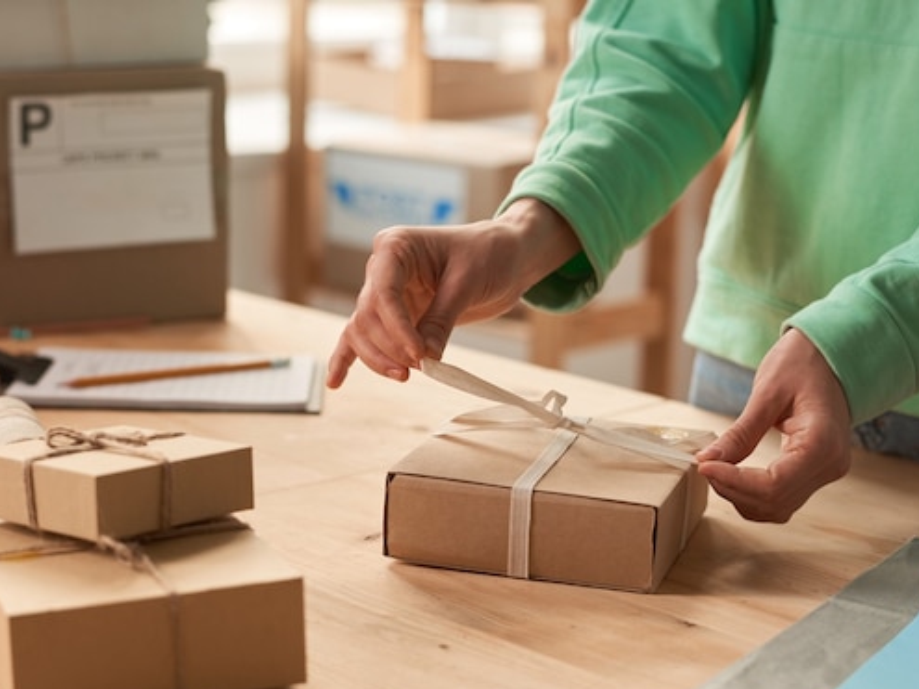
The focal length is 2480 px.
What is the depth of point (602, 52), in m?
2.007
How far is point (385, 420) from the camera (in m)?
2.013
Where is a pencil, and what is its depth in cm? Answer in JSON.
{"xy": [173, 372], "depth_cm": 211.2}
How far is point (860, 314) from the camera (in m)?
1.718
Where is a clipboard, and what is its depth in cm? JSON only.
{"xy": [171, 392], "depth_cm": 206.2}
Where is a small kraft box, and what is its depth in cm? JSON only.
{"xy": [125, 617], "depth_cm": 145.6}
